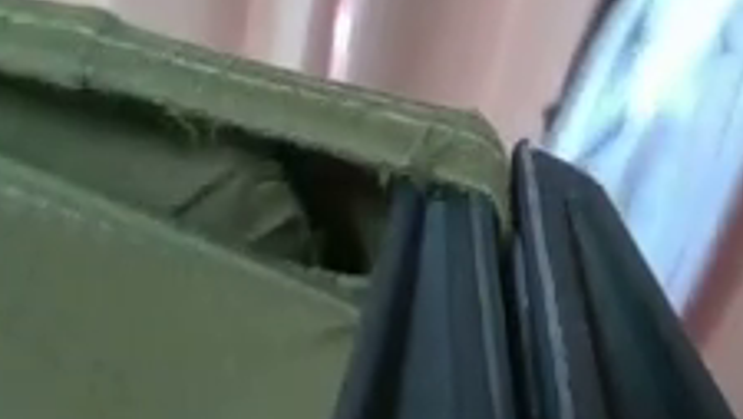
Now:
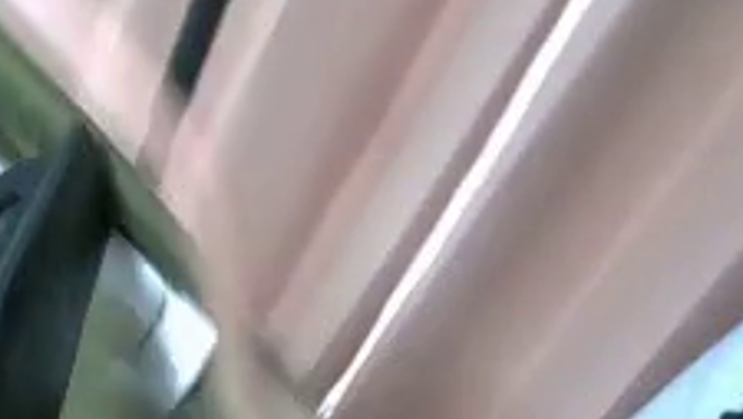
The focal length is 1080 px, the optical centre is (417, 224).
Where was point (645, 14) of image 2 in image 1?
out of view
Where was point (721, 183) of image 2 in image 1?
out of view
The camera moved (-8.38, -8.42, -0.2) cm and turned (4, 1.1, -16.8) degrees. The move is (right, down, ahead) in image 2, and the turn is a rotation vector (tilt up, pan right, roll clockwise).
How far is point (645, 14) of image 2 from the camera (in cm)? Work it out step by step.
Match in image 1: out of view, so can't triangulate
Depth by eye: about 71.1 cm
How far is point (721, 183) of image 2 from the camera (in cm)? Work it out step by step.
Match in image 1: out of view, so can't triangulate
Depth by eye: about 73.2 cm
